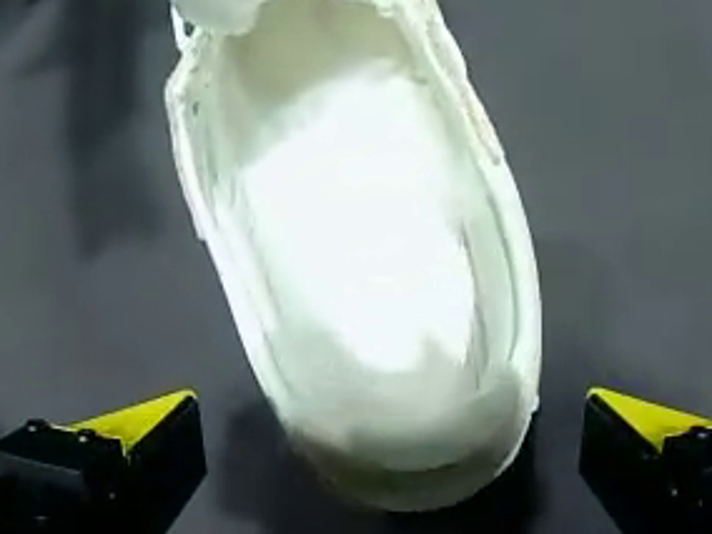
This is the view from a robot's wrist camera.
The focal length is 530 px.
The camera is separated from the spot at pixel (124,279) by 246mm.
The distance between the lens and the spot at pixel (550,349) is 213mm.
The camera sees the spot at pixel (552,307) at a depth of 216mm.
